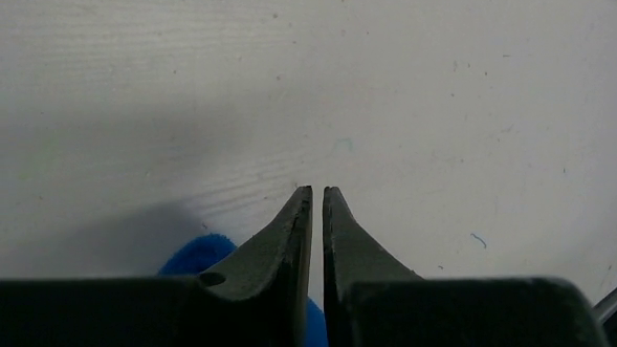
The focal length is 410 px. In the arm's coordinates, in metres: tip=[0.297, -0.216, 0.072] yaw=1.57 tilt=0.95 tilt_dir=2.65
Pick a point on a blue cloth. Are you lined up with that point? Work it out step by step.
Blue cloth: pixel (211, 248)
Spot straight below the gripper: (251, 169)
Offset right in the picture ≈ -0.020 m
Offset up in the picture ≈ -0.036 m
Picture right, in the arm's axes = (cos(yaw), sin(yaw)) = (cos(1.57), sin(1.57)) = (0.001, 1.000)
Picture up, in the arm's axes = (-sin(yaw), cos(yaw)) = (-1.000, 0.001)
Move = offset right × picture right + offset up × picture up = -0.020 × (0.001, 1.000) + (-0.036) × (-1.000, 0.001) = (0.036, -0.020) m
Target = tip + move = (0.297, -0.216) + (0.036, -0.020) = (0.333, -0.236) m
Length of the move = √(0.036² + (-0.020)²) = 0.041 m
Lined up (within 0.02 m)? 0.041 ≥ 0.02, so no
